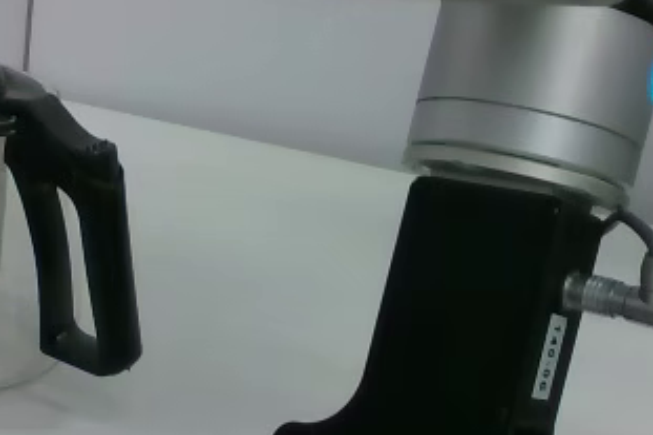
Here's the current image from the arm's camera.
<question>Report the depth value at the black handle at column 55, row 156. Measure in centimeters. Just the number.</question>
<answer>47.7</answer>
